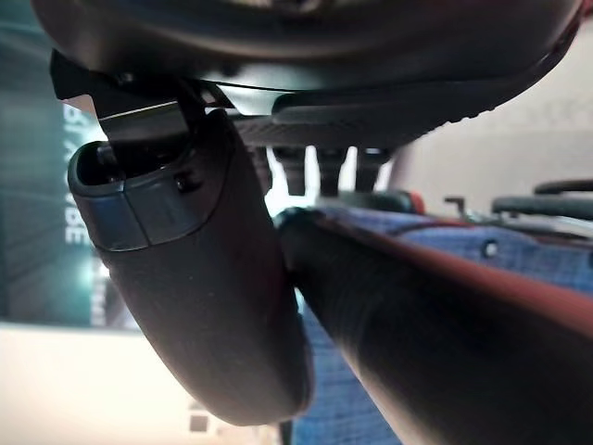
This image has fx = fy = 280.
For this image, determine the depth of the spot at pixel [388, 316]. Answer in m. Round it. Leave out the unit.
0.06
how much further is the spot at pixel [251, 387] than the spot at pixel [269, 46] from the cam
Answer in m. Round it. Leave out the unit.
0.03
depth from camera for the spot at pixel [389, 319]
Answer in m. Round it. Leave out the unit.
0.06
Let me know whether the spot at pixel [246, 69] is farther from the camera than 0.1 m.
no
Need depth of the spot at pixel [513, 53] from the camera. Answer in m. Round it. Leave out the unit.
0.05
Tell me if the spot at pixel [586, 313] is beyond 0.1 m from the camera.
no
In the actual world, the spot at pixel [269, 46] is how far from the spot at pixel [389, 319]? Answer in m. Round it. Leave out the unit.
0.06
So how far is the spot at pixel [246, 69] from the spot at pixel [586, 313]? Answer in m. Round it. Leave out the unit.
0.08
